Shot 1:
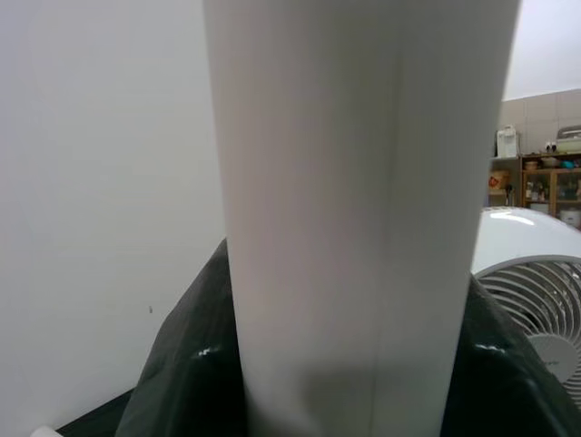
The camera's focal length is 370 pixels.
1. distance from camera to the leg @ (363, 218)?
6.0 cm
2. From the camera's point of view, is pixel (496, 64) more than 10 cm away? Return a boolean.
false
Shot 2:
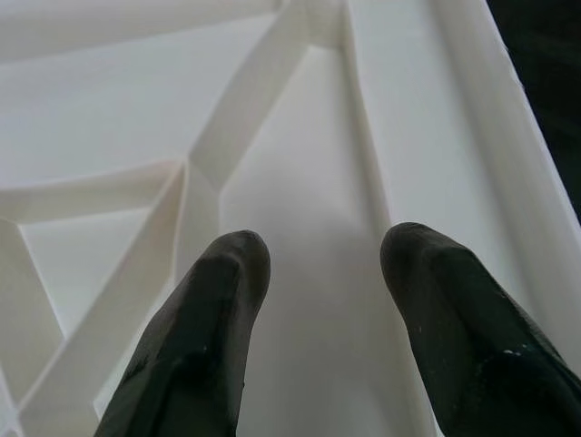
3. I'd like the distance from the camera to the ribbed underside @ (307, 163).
14.8 cm
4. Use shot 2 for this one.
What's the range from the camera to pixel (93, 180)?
14.1 cm
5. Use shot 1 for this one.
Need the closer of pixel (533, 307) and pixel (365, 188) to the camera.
pixel (365, 188)
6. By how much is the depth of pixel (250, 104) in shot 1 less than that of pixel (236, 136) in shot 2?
9.0 cm
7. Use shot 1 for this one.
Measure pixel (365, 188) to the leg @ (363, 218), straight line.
0.5 cm
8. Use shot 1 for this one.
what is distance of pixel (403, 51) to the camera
5.1 cm
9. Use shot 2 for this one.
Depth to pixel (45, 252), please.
14.5 cm
